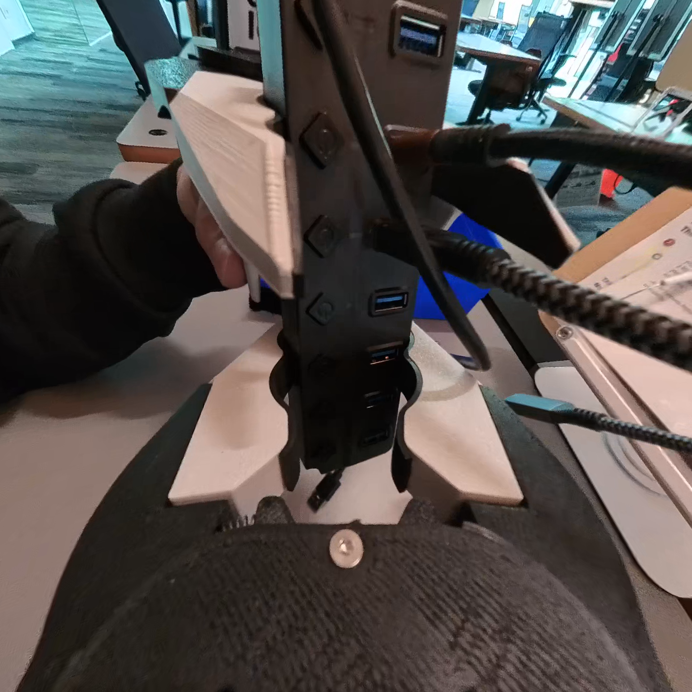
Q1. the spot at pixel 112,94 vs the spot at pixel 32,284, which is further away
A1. The spot at pixel 112,94.

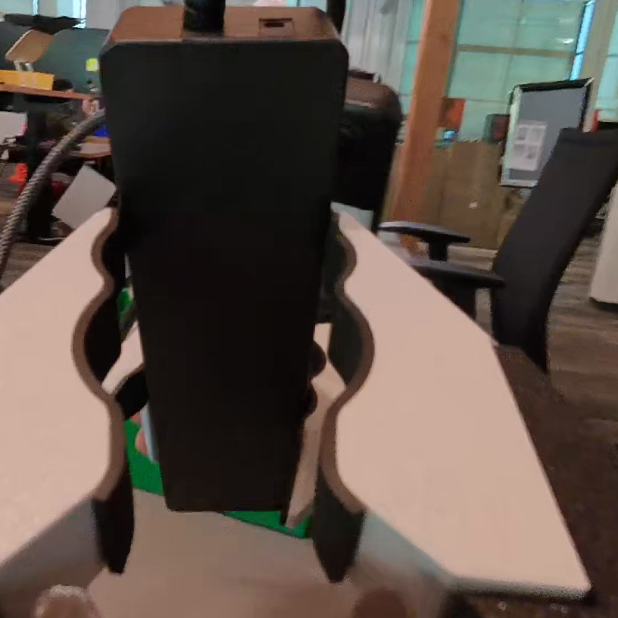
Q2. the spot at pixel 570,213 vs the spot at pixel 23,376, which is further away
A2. The spot at pixel 570,213.

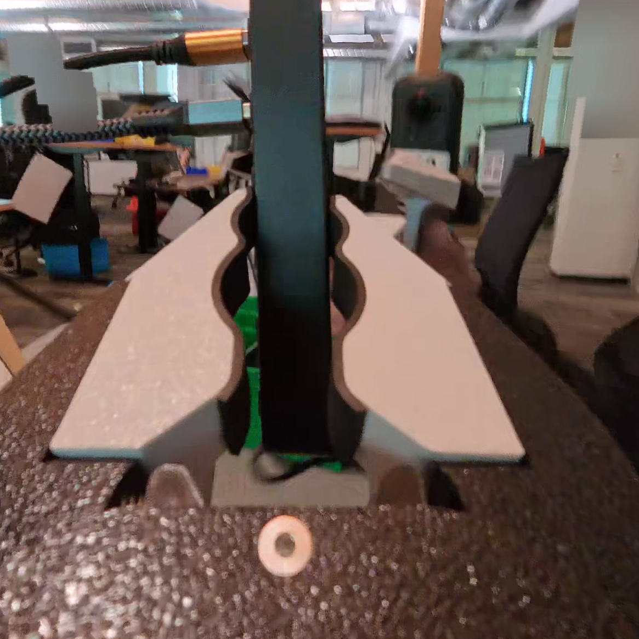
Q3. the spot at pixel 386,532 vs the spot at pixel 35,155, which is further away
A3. The spot at pixel 35,155.

